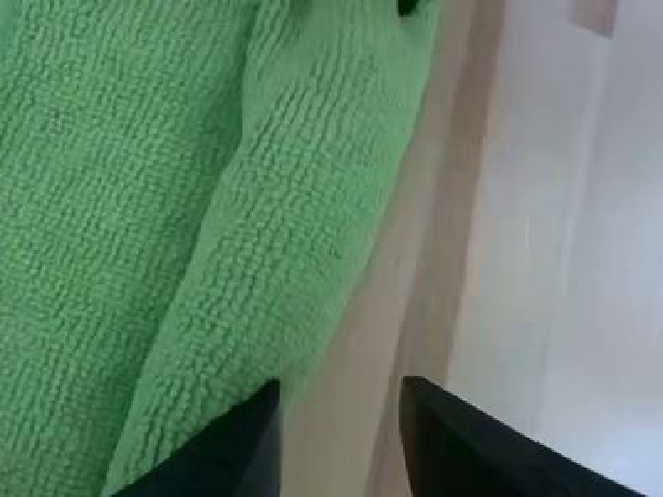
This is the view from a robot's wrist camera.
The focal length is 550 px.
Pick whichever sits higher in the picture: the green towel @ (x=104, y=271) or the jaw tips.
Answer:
In the picture, the green towel @ (x=104, y=271) appears higher than the jaw tips.
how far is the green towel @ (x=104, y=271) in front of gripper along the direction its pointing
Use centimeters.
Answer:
The approach depth from the fingertips to the green towel @ (x=104, y=271) is about 1.6cm.
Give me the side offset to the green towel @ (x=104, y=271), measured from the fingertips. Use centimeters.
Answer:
The off-center distance of the green towel @ (x=104, y=271) from the gripper centerline is 4.9cm left.
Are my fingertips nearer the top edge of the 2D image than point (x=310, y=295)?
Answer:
No.
